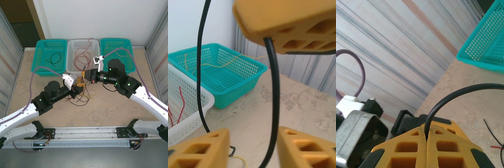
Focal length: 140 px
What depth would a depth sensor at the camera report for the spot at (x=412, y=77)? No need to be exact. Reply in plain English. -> Close to 746 millimeters.
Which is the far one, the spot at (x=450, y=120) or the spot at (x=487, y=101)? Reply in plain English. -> Looks like the spot at (x=487, y=101).
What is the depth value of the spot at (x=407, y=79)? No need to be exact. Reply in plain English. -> Around 739 millimeters.
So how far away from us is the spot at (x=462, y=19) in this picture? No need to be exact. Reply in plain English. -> About 755 millimeters from the camera.
